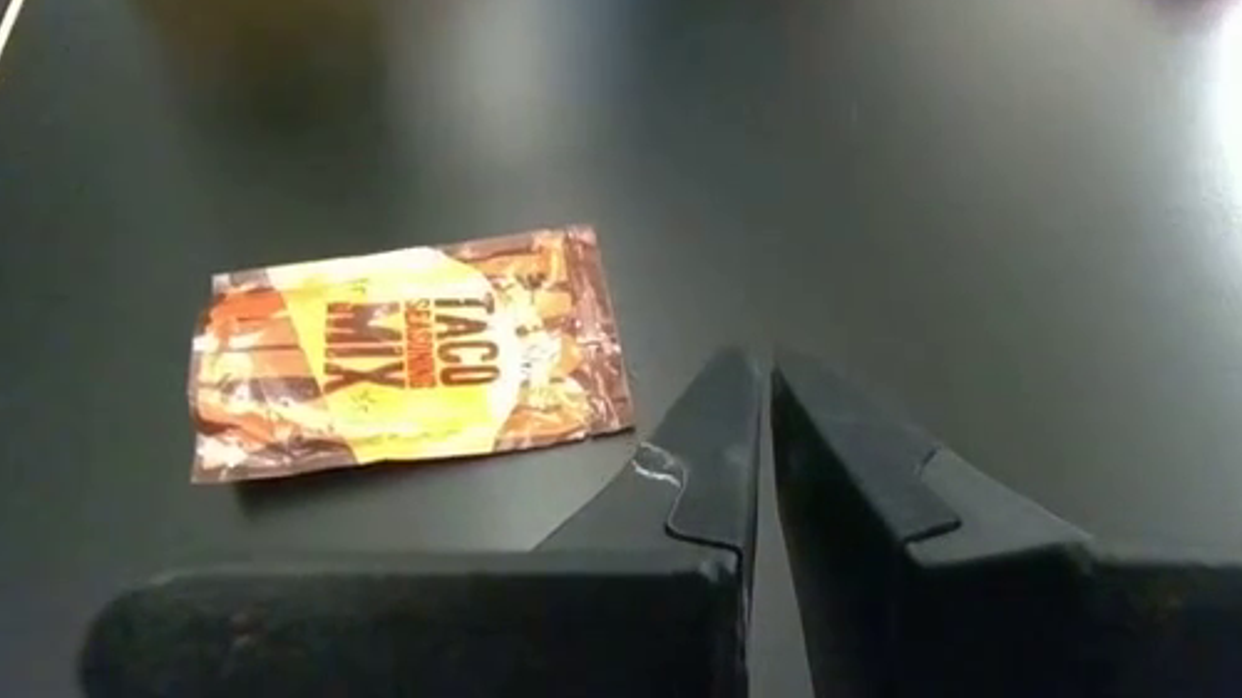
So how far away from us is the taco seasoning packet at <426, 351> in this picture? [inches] 10.0 inches.
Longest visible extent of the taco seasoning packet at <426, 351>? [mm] 124 millimeters.
